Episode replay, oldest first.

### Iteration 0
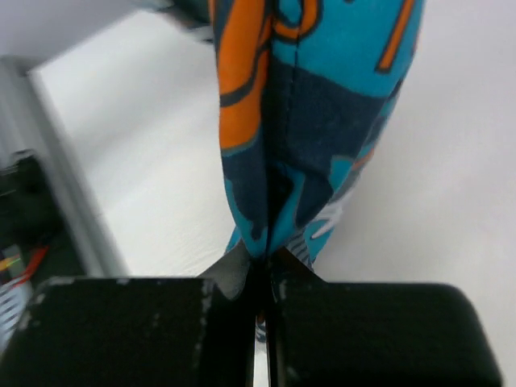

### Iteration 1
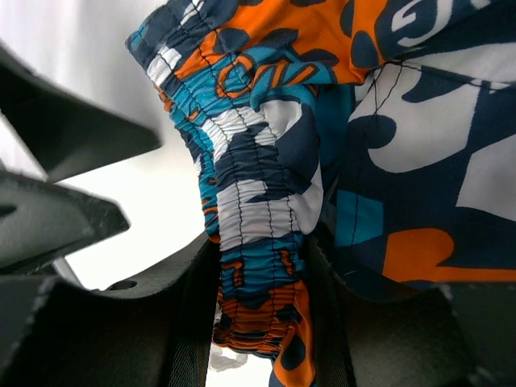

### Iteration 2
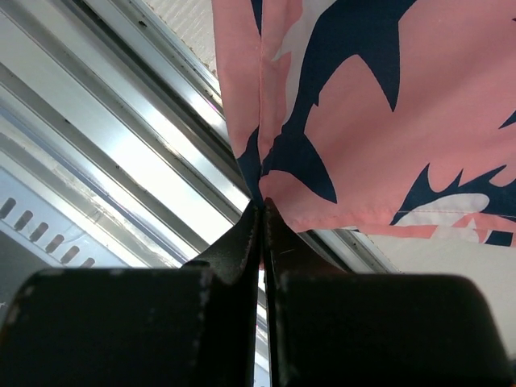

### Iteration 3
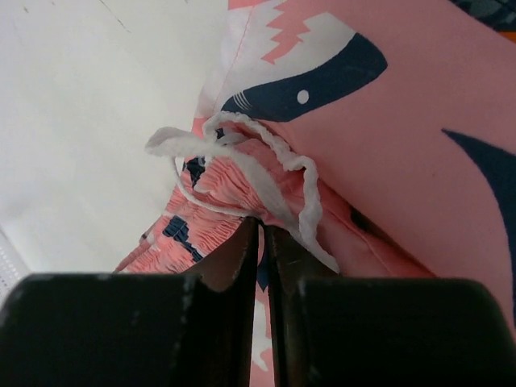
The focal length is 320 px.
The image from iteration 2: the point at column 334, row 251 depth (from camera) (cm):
22.5
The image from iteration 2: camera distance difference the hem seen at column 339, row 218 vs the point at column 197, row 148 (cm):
3.7
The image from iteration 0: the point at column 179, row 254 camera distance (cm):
36.8
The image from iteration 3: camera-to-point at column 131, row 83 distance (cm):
21.7
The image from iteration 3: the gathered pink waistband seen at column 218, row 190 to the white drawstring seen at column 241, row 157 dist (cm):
2.2
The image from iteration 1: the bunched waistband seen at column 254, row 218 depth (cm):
12.1
